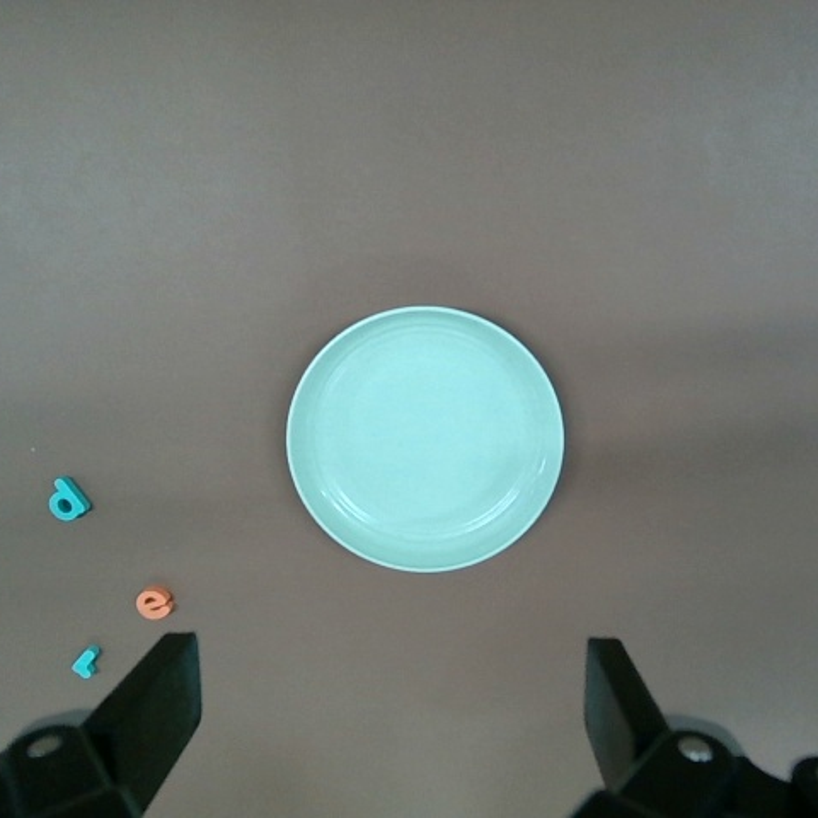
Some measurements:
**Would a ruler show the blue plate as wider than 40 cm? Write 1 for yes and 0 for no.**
0

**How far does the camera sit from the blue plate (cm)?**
49.1

